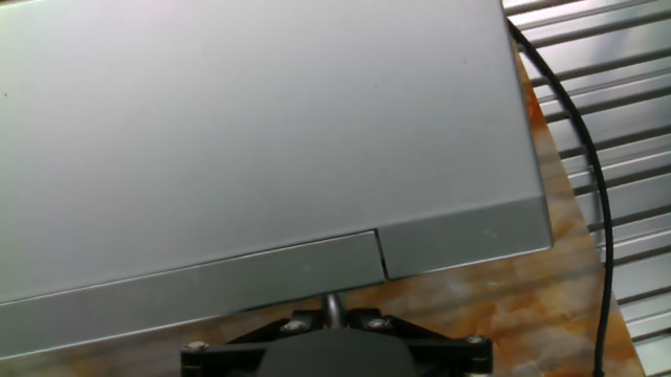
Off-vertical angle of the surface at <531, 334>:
90°
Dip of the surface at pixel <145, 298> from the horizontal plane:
4°
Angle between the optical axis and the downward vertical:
6°
